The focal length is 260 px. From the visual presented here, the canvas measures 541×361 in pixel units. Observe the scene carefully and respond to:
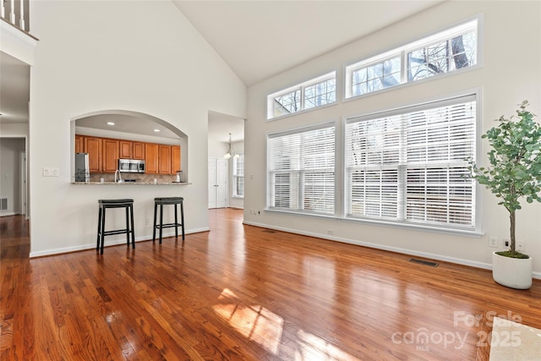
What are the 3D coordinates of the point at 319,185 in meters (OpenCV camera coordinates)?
(0.96, 0.10, 4.99)

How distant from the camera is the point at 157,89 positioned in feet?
15.5

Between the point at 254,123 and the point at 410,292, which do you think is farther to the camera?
the point at 254,123

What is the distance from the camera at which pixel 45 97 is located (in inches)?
143

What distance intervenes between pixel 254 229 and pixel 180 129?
2624 millimetres

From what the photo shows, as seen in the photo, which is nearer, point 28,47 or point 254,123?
point 28,47

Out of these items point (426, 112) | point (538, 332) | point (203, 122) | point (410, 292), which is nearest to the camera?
point (538, 332)

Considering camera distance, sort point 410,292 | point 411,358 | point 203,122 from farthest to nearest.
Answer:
point 203,122 > point 410,292 > point 411,358

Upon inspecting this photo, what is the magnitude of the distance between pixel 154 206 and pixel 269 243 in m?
2.25

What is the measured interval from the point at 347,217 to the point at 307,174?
48.6 inches

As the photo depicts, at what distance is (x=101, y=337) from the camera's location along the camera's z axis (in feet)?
5.63

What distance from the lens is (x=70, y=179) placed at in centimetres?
389

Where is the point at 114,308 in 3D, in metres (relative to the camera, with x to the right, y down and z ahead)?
(-1.29, 1.05, 2.12)

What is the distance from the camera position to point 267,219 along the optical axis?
596cm

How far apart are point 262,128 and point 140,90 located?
262 centimetres

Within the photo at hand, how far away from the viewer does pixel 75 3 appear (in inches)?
153

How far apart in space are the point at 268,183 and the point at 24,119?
653 centimetres

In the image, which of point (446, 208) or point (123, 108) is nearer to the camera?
point (446, 208)

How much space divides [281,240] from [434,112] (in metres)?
3.13

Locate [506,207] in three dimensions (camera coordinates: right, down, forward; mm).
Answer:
(2467, 282, 2678)

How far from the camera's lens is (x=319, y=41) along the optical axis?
182 inches

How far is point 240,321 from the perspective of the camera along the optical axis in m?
1.93

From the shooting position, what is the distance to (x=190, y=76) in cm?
518
